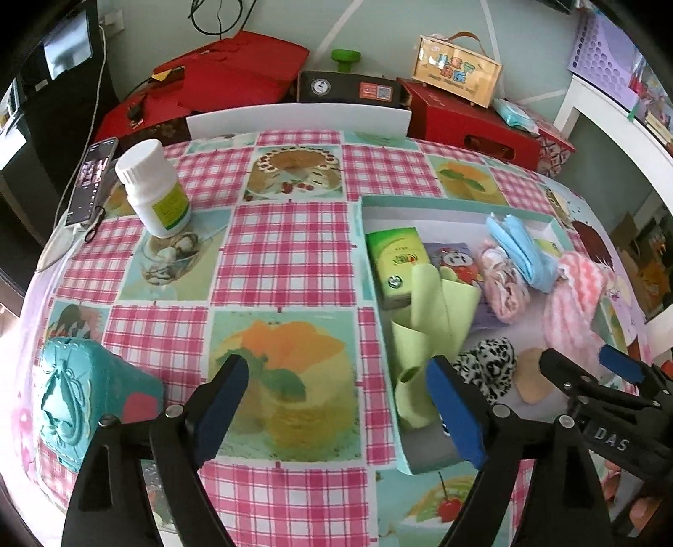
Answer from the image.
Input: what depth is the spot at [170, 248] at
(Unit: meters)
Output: 0.229 meters
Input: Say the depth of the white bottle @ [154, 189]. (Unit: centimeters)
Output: 17.9 centimeters
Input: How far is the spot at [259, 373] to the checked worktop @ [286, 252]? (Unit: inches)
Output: 4.3 inches
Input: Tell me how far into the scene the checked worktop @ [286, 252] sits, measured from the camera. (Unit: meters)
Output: 0.229 meters
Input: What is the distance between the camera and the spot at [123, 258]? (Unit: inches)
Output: 8.5 inches
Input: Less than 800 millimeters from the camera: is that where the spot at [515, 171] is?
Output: yep
